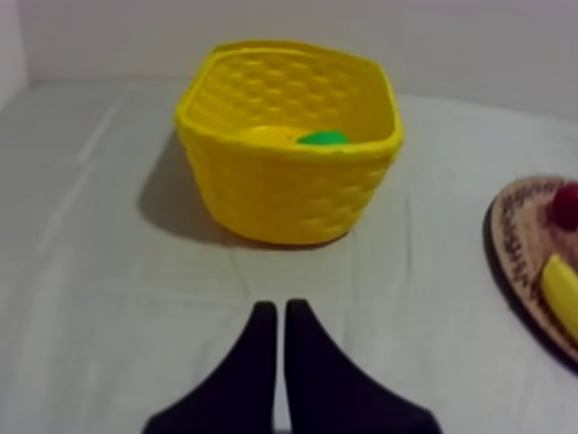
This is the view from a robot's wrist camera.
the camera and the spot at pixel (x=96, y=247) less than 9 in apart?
no
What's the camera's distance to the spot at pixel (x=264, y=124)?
~22.0 in
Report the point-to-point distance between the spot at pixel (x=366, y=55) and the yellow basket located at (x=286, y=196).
~15.8 in
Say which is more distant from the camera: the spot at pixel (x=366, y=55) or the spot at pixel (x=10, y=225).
the spot at pixel (x=366, y=55)
